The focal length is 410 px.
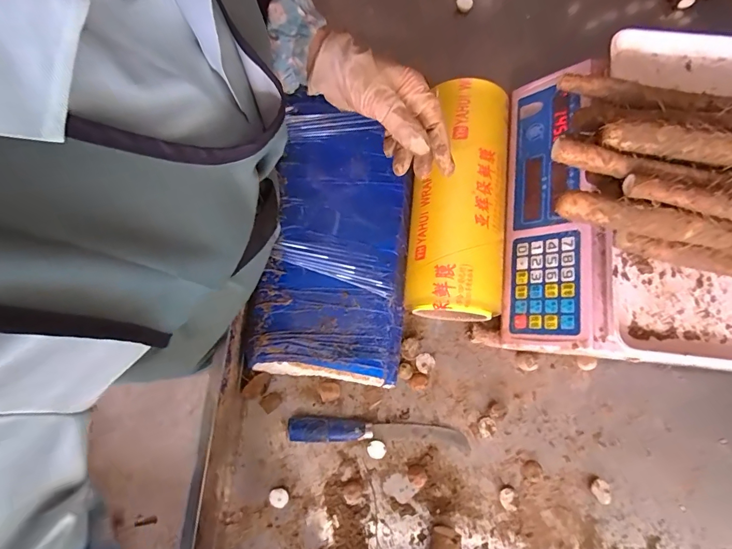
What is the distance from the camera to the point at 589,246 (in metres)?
0.428

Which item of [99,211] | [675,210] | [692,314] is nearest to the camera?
[99,211]

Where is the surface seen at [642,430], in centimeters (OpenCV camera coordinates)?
(31.8, 18.0, 47.6)

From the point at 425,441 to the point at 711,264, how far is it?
32.9 cm

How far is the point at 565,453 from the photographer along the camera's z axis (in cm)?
47.2

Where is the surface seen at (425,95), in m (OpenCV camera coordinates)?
(0.054, -0.162, 0.374)

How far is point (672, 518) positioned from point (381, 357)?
367mm

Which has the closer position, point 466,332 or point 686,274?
point 686,274

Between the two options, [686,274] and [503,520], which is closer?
[686,274]

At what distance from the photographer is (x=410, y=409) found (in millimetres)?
484

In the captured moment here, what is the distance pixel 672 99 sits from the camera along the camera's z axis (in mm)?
393

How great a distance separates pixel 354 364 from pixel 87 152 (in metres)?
0.330

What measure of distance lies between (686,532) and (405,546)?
30.7 centimetres

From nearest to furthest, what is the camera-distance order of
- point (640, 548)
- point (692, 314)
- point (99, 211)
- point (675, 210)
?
1. point (99, 211)
2. point (675, 210)
3. point (692, 314)
4. point (640, 548)

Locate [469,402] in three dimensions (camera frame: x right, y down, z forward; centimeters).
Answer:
(12.1, 14.9, 48.4)

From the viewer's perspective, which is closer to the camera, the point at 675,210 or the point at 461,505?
the point at 675,210

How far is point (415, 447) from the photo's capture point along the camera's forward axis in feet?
1.554

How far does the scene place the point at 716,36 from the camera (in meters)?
0.423

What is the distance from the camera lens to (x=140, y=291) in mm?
197

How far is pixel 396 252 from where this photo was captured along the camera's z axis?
47.0 centimetres

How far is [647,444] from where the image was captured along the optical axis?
0.474 meters

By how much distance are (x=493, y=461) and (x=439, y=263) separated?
9.40 inches

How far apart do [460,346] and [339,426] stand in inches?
6.72
